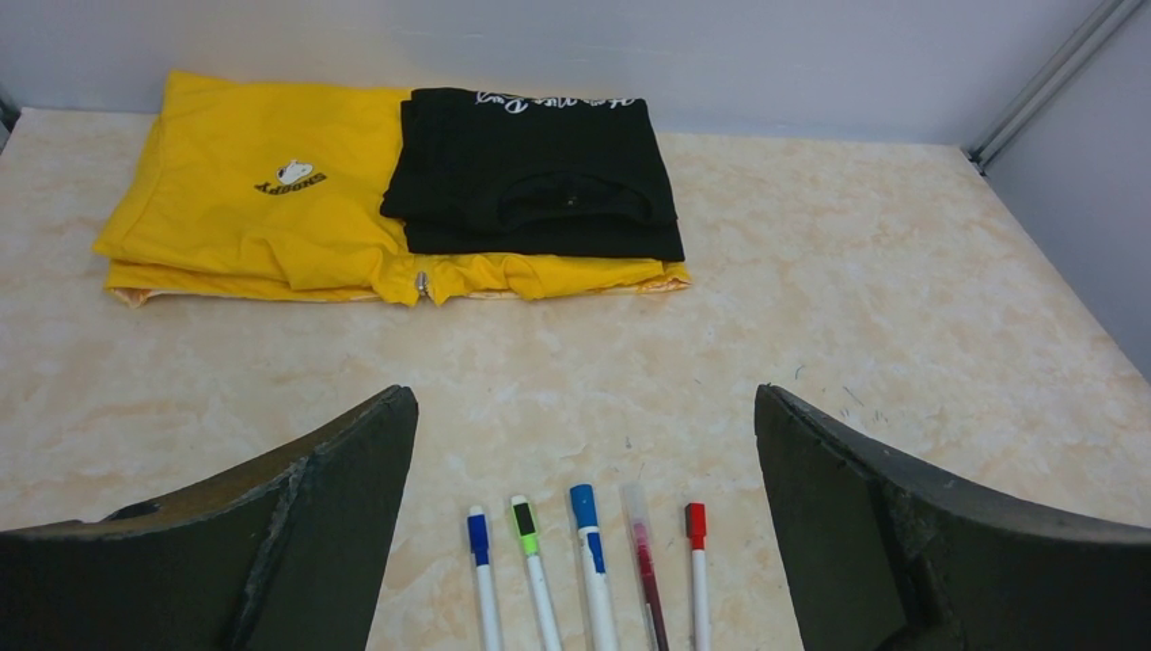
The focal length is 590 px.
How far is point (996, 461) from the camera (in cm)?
52.9
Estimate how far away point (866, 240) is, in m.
0.673
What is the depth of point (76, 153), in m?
0.525
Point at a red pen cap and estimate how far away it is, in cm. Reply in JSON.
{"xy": [696, 516], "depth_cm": 43.2}
